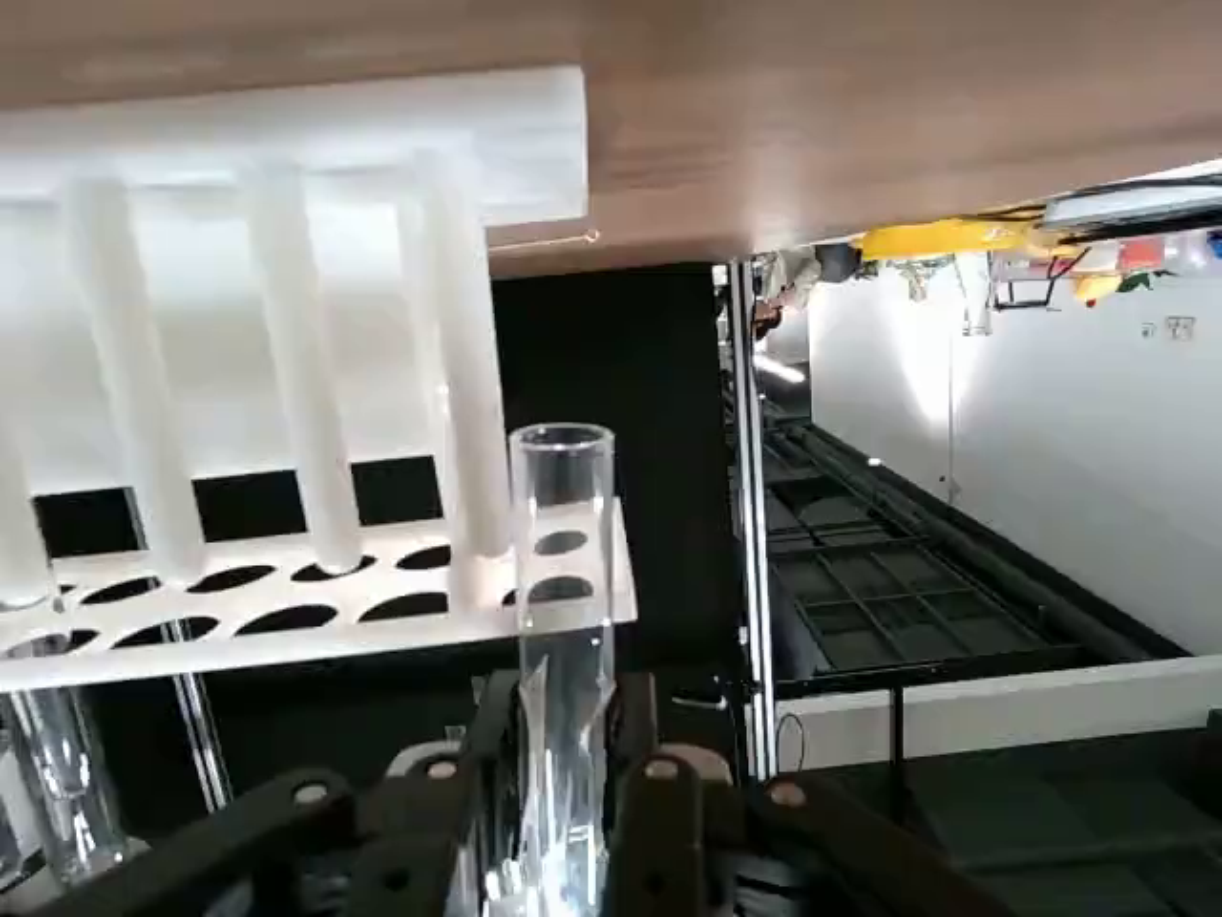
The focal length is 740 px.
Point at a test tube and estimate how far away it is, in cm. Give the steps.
Pixel: (562, 463)
Opposite edges: (522, 670), (612, 668)
Apparent size = sqrt((612 - 522)^2 + (670 - 668)^2) = 90 px
Actual size: about 1.6 cm
Depth = focal length * actual size / apparent size = 740 * 1.6 / 90 = 13.2 cm
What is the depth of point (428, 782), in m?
0.105
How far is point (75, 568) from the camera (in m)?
0.206
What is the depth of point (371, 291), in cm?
16.3
